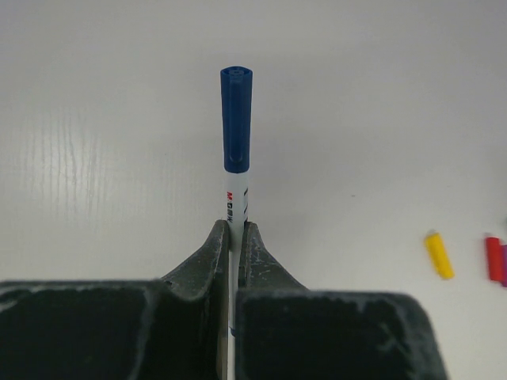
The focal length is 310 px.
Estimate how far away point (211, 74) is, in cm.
28.0
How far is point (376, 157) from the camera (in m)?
0.301
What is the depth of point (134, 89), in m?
0.262
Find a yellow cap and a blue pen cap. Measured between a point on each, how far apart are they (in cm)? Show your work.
Yellow cap: at (433, 241), depth ≈ 28.9 cm
Blue pen cap: at (234, 78), depth ≈ 11.1 cm
Difference across the image ≈ 19.7 cm
Depth difference = 28.9 − 11.1 = 17.8 cm
Distance = √(difference across the image² + depth difference²) = √(19.7² + 17.8²) = 26.6 cm
